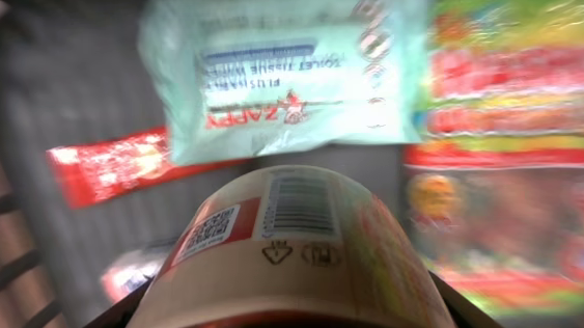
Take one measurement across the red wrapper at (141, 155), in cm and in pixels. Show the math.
True size ≈ 2.8 cm
Endpoints: (135, 134), (149, 184)
Size in pixels = √((149 - 135)² + (184 - 134)²) = 52 px
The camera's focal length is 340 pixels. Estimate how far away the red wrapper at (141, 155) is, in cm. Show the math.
Distance = focal length × true size / size in pixels = 340 × 2.8 / 52 = 18.3 cm
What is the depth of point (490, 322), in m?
0.07
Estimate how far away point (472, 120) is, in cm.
15.9
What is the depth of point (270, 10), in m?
0.15
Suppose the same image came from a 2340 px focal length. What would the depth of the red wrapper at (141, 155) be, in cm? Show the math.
Distance = focal length × true size / size in pixels = 2340 × 2.8 / 52 = 126.0 cm
